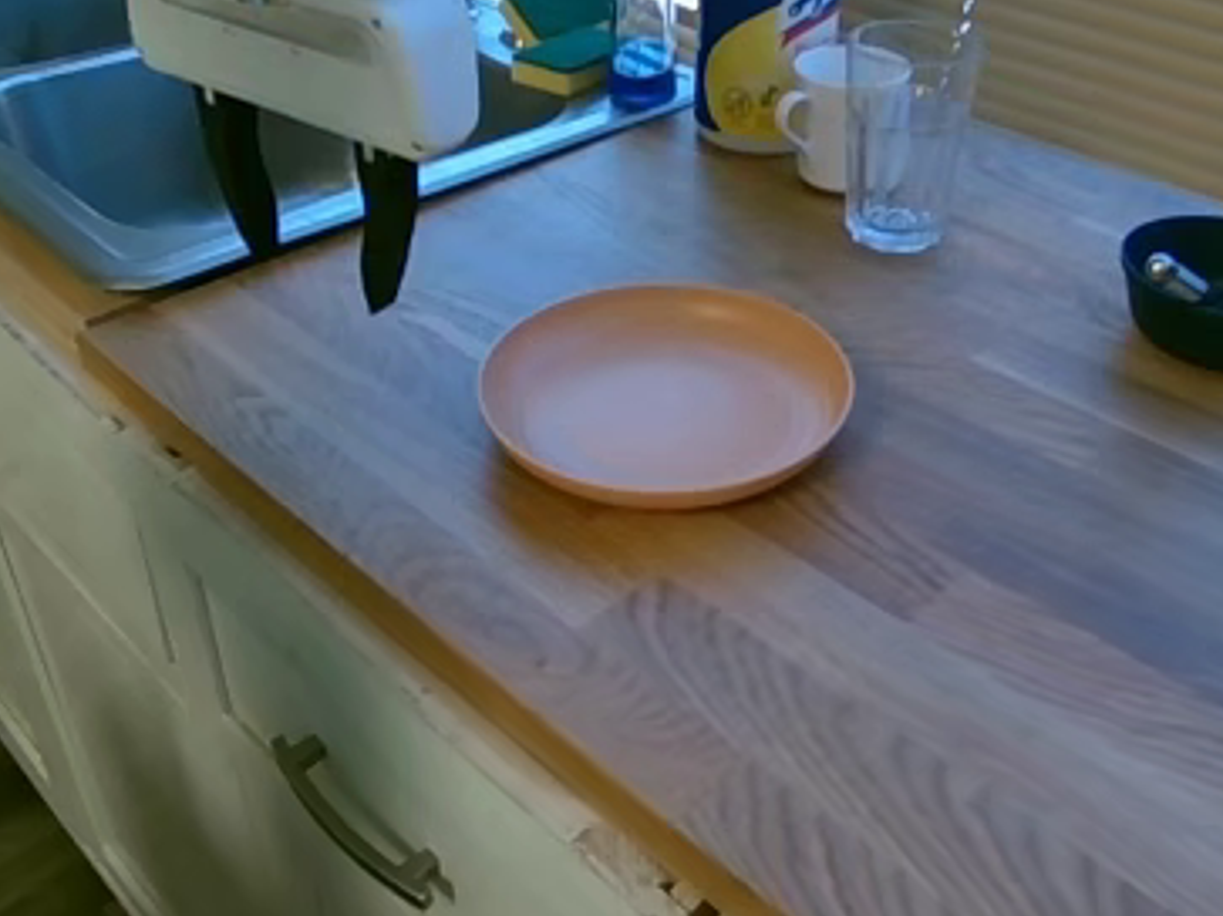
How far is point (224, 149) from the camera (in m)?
0.664
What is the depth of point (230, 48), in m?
0.615
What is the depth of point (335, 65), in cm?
57.8
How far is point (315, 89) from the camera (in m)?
0.593
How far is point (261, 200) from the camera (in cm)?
68.2
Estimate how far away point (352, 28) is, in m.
0.566
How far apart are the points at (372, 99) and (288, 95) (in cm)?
5.6
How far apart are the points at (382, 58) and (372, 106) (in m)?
0.025
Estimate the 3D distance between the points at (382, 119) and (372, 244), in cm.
7.5
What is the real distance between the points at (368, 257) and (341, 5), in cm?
13.1
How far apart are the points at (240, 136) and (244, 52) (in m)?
0.060
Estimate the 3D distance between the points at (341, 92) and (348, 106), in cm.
0.6
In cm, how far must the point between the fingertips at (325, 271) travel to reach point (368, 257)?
5.5
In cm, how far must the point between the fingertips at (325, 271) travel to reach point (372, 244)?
6.3
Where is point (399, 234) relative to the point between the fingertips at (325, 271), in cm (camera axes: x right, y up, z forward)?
4.6, 1.5, -4.3
